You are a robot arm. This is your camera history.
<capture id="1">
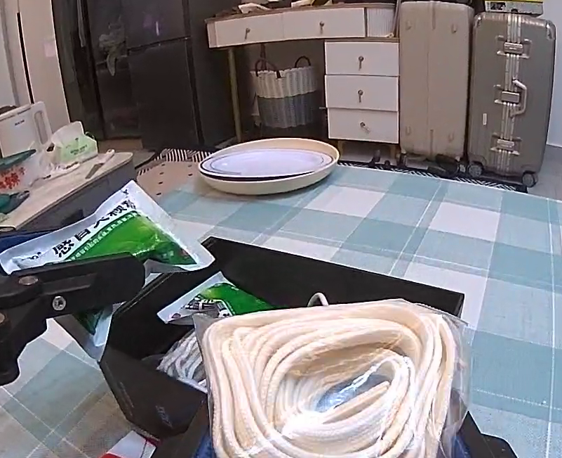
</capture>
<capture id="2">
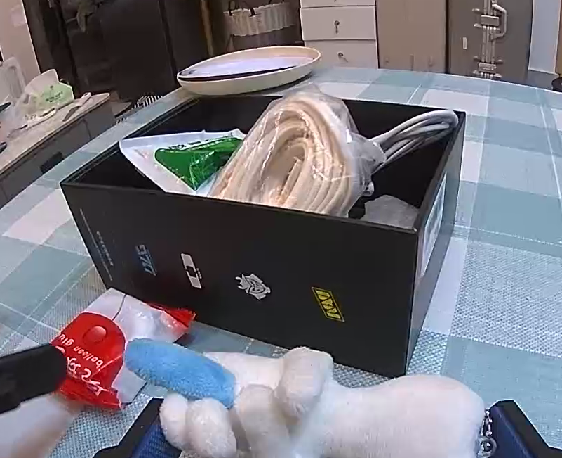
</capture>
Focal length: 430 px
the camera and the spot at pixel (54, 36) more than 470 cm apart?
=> No
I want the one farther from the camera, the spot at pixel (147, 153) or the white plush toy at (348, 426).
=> spot at pixel (147, 153)
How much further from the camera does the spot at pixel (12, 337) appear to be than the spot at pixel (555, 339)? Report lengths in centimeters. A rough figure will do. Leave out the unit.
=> 6
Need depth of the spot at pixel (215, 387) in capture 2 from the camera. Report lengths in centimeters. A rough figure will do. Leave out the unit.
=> 11
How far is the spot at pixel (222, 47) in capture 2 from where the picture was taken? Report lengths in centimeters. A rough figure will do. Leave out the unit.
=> 227
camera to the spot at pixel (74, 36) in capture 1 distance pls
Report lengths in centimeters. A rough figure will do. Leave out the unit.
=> 260
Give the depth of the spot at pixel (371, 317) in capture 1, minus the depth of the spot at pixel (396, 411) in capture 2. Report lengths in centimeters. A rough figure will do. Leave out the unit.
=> 2
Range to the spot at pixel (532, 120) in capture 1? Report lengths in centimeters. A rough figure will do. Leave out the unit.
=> 152
